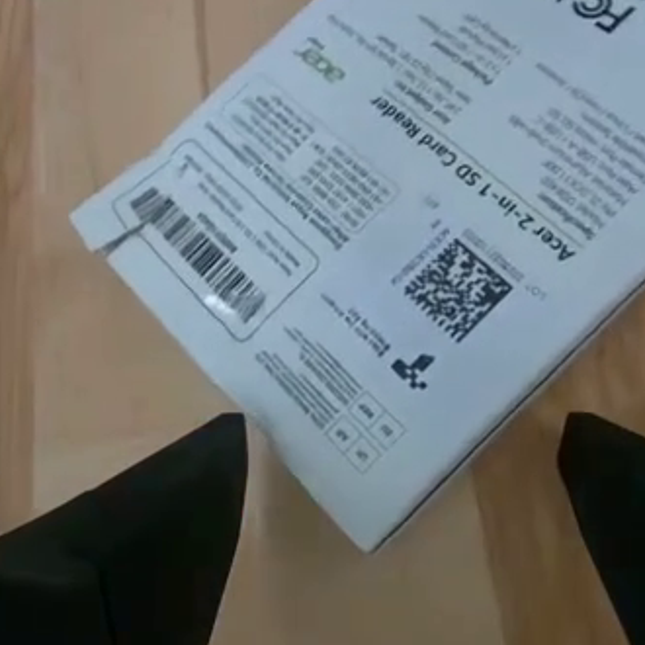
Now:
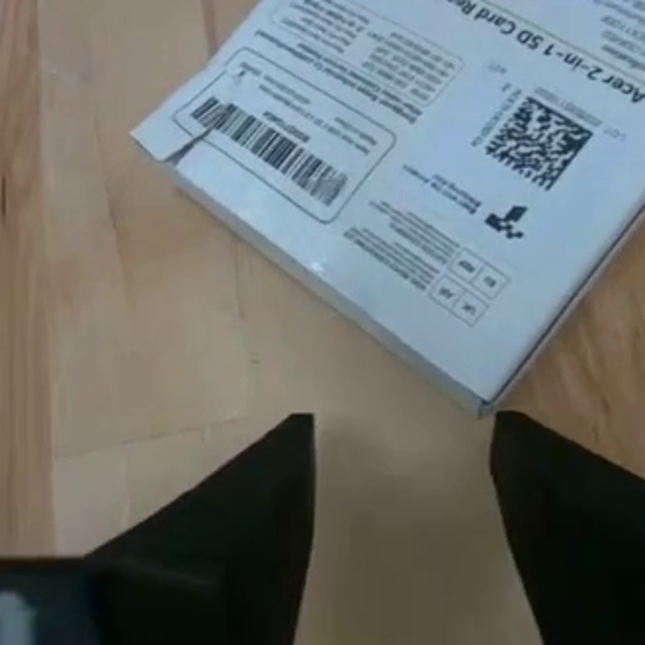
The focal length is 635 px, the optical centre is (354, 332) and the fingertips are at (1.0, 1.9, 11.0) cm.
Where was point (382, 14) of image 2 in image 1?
[327, 125]
